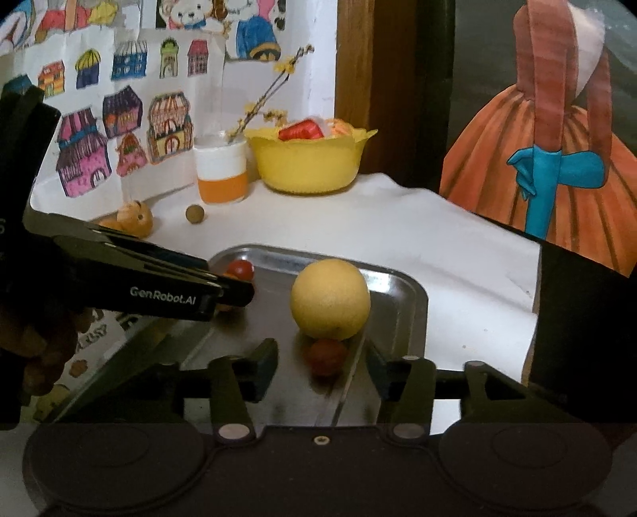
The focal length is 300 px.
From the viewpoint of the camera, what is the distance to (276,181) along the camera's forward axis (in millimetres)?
445

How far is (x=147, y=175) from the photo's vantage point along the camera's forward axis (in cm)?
35.9

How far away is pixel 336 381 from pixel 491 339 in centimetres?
13.4

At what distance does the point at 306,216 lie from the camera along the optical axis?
0.399 m

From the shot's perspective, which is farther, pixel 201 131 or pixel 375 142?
pixel 375 142

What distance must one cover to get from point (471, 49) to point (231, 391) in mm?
765

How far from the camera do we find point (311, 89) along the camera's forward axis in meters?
0.545

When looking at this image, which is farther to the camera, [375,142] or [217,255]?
[375,142]

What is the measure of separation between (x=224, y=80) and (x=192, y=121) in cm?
9.3

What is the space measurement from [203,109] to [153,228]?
0.670ft

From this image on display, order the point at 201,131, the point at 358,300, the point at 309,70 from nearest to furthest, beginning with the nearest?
the point at 358,300 → the point at 201,131 → the point at 309,70

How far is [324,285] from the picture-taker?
0.629ft

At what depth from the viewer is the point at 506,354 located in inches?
7.82

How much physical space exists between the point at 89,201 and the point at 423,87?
719 mm

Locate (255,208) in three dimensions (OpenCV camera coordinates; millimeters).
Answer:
(-96, -96, 421)

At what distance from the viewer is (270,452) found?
0.050m

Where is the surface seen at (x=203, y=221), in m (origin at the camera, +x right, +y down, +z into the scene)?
(-0.163, -0.073, 0.384)

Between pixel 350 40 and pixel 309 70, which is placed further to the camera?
pixel 309 70

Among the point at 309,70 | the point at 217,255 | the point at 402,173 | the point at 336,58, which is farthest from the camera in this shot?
the point at 402,173

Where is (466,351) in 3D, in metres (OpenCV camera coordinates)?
(0.112, 0.060, 0.206)

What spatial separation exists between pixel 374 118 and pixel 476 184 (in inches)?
12.23

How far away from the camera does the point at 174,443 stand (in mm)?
47

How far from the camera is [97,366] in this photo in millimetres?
174
